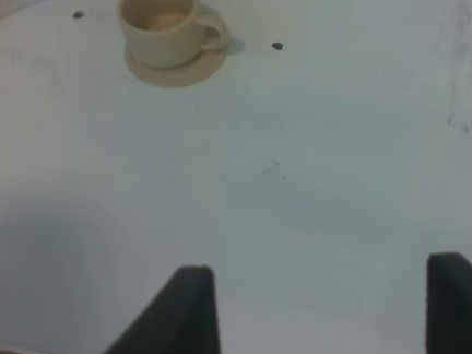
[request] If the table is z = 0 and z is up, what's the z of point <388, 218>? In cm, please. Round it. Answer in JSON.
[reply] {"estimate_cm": 0}
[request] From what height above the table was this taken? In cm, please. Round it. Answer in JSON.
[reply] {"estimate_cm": 35}
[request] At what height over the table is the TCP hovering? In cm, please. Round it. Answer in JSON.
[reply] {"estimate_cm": 24}
